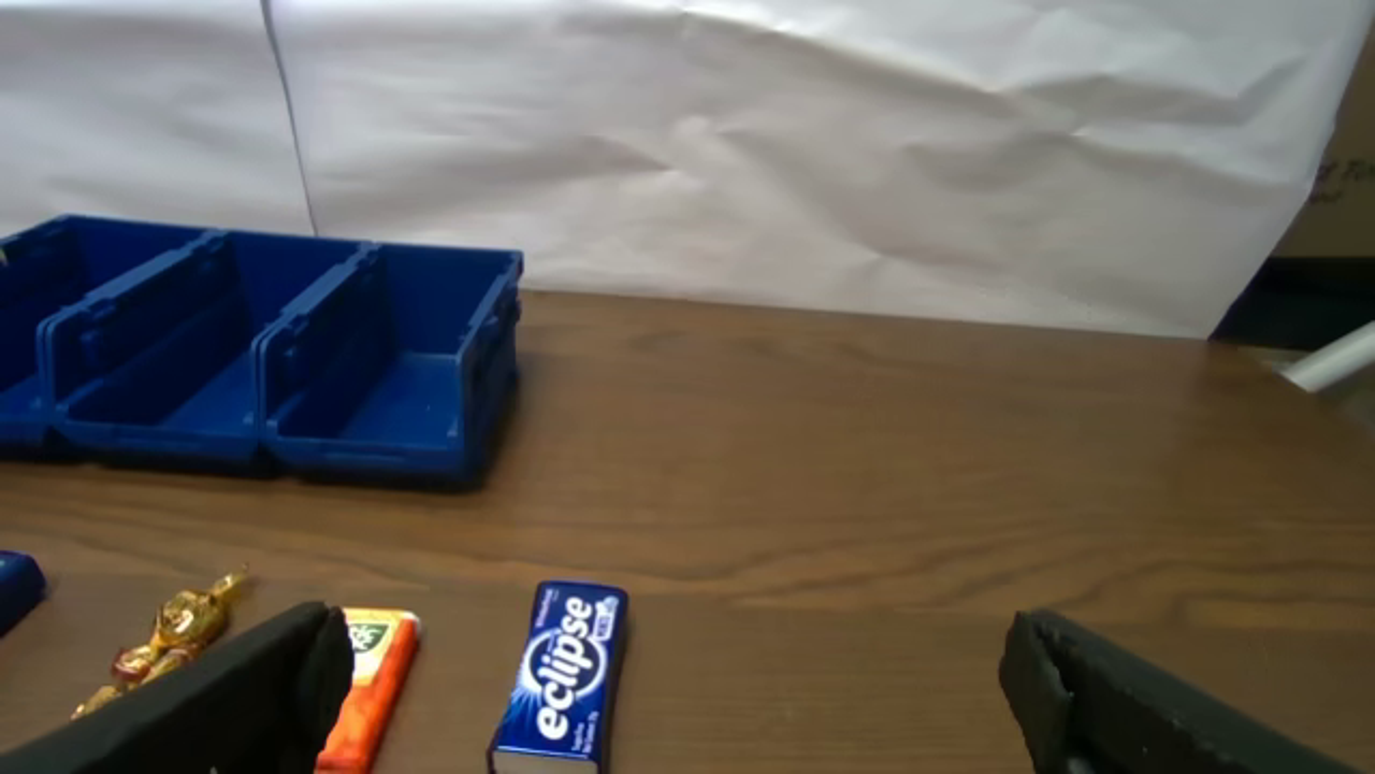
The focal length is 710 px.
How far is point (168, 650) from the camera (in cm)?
26.7
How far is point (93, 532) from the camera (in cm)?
32.3
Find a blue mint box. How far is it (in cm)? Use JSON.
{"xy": [551, 738], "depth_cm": 23.2}
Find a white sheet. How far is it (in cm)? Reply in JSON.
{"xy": [976, 160], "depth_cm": 55.5}
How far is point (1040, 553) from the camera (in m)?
0.368
